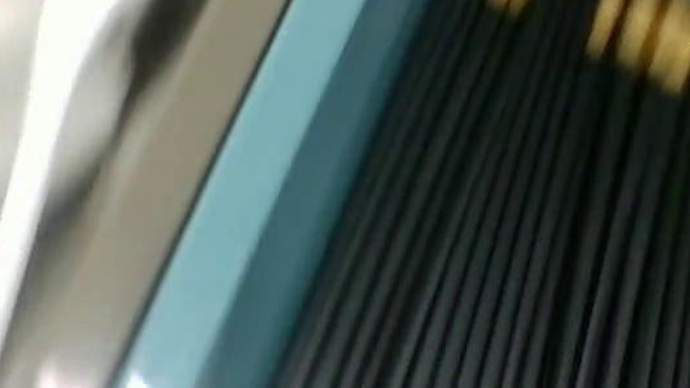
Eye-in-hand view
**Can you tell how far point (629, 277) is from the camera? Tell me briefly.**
Approximately 34.7 cm.

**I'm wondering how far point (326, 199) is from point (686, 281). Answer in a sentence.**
My estimate is 11.2 cm.

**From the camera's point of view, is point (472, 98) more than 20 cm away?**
yep

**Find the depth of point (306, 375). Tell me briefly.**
Somewhere near 31.4 cm.

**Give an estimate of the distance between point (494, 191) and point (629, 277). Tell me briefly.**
Somewhere around 4.7 cm.

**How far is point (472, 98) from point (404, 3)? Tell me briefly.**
approx 3.6 cm

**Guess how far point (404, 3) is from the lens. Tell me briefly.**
Close to 36.2 cm.

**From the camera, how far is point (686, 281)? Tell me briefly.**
35.2 cm, roughly.

